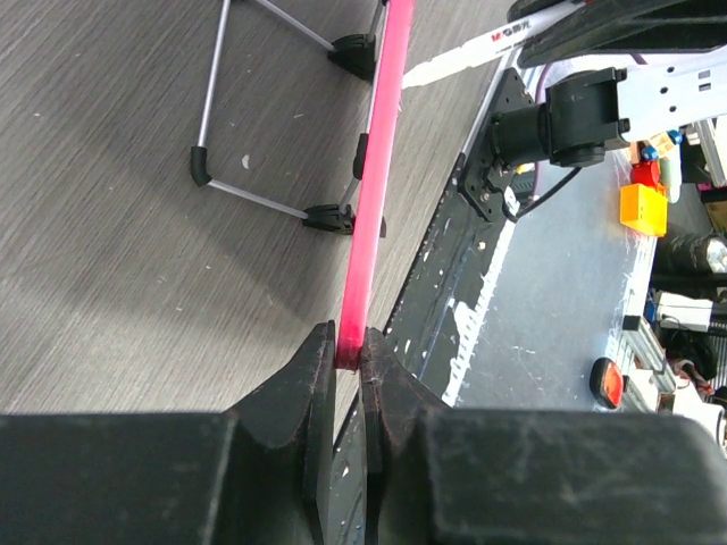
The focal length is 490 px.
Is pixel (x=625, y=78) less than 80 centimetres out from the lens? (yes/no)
yes
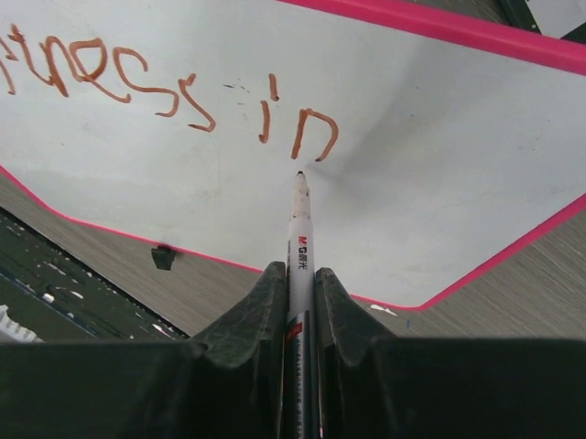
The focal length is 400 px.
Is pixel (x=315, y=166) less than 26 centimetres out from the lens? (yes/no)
yes
